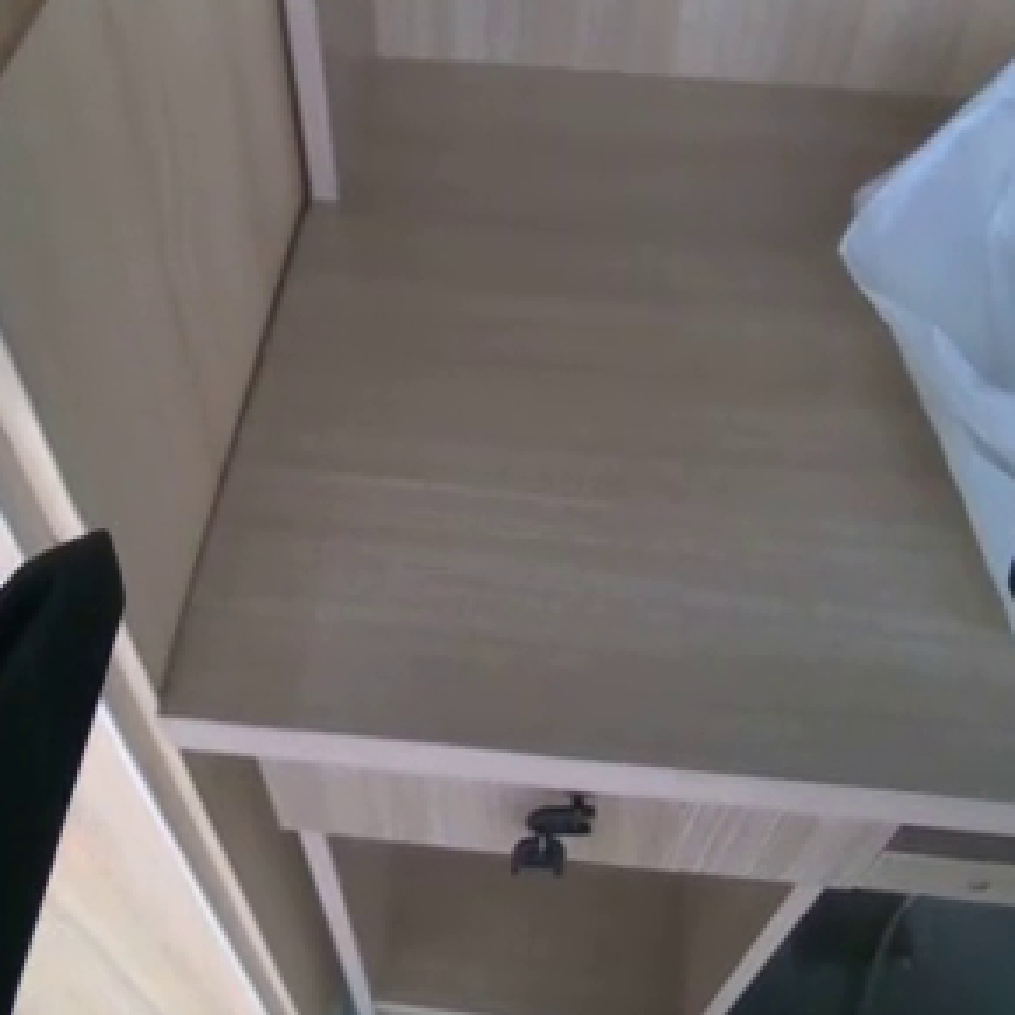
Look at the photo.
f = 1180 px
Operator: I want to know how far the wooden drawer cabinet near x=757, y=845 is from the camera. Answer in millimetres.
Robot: 526
